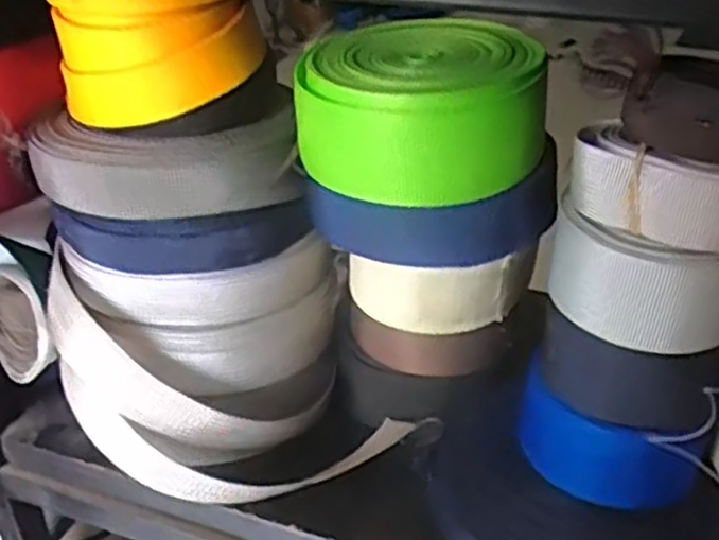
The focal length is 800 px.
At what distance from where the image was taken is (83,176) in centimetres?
34.4

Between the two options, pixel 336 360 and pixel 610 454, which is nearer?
pixel 610 454

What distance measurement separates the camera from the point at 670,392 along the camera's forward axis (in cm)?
30.6

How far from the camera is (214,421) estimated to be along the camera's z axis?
34.7 centimetres

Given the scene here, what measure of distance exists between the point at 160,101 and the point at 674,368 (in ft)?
0.766

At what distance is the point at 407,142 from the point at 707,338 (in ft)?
0.435

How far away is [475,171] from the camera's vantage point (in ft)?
0.975

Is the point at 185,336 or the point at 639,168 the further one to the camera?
the point at 185,336

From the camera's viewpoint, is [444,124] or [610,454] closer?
[444,124]

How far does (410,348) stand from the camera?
0.387 metres

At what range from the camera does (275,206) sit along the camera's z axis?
354mm

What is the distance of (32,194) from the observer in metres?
0.405

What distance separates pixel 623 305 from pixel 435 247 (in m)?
0.074

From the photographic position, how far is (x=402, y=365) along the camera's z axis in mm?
389

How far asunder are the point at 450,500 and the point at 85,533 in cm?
26.8

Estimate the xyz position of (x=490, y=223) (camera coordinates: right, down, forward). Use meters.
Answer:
(0.051, -0.018, 0.309)

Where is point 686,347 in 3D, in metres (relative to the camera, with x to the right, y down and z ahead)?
(0.121, 0.029, 0.295)

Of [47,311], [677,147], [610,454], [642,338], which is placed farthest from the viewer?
[47,311]

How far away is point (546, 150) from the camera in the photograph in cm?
32.8

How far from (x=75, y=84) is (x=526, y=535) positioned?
273 millimetres

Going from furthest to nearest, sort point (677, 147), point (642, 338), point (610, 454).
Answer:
point (610, 454) > point (642, 338) > point (677, 147)

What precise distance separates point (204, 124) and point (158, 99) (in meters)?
0.022

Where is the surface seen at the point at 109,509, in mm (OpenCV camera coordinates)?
(-121, 116, 388)
